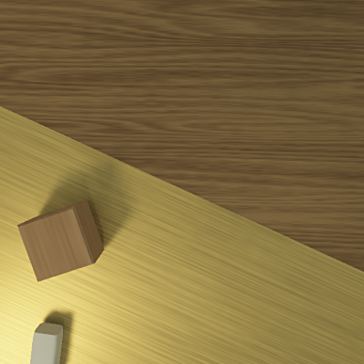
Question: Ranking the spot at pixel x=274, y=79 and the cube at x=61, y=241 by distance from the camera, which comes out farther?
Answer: The spot at pixel x=274, y=79 is further away.

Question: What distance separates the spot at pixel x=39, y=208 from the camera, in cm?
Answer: Roughly 26.3 cm from the viewpoint.

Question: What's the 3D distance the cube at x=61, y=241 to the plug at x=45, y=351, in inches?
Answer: Around 3.4 in, point to point.

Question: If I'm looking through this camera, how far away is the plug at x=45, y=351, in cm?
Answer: Maybe 25.3 cm.

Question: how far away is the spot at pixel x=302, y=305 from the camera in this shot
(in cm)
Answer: The depth is 27.5 cm.

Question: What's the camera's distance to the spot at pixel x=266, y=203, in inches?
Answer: The spot at pixel x=266, y=203 sits about 10.6 in away.

